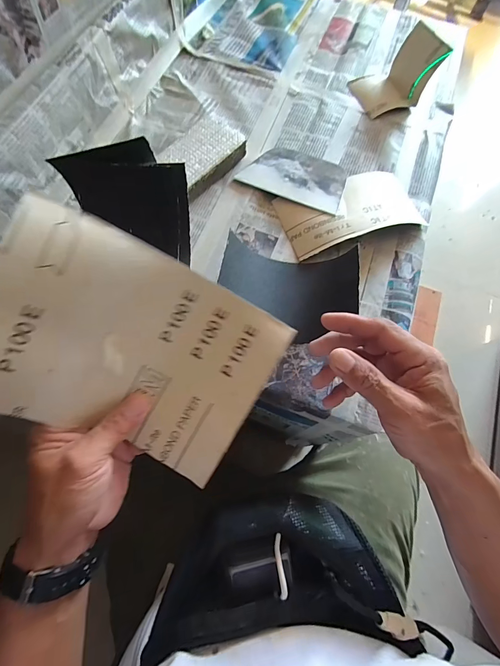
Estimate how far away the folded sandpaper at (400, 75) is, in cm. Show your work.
Edges: (363, 112), (445, 42)
Actual size: about 16.8 cm
Apparent size = sqrt((445 - 363)^2 + (112 - 42)^2) = 108 px
Focal length: about 330 px
Depth = focal length * actual size / apparent size = 330 * 16.8 / 108 = 51.3 cm
